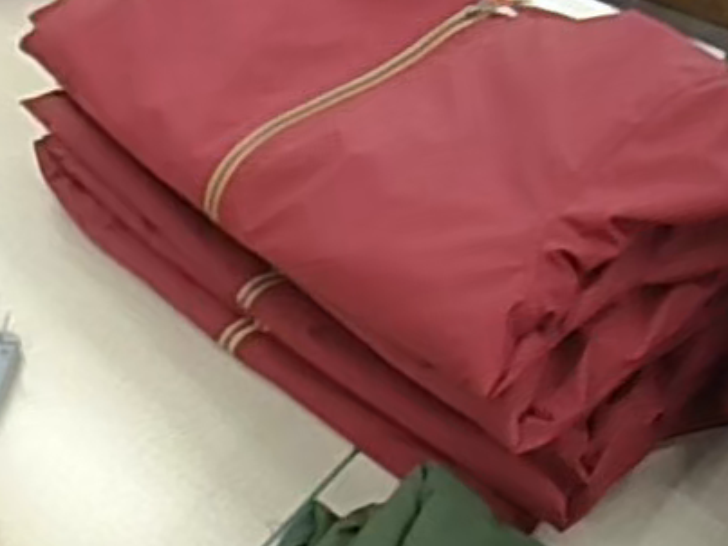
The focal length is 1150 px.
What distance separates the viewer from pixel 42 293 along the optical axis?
0.962 metres

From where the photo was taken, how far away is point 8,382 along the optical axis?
885 mm

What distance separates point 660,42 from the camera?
0.823 m

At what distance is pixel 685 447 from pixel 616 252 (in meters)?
0.262

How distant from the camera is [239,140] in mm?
827

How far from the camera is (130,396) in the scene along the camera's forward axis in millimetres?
894

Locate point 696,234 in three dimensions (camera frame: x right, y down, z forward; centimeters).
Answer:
(21.2, -2.4, 73.2)

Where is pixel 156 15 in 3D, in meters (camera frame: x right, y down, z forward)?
(-0.157, -0.193, 0.889)

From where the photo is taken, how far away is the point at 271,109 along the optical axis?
84.1cm

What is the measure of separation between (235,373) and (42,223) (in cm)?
24.3

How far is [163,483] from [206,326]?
153 millimetres

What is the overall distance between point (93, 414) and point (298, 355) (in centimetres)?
16.4

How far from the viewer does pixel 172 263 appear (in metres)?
0.962

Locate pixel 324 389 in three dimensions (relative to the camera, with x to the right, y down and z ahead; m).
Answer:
(-0.030, 0.090, 0.873)

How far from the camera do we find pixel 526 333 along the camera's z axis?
0.692 metres

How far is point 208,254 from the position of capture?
0.934m
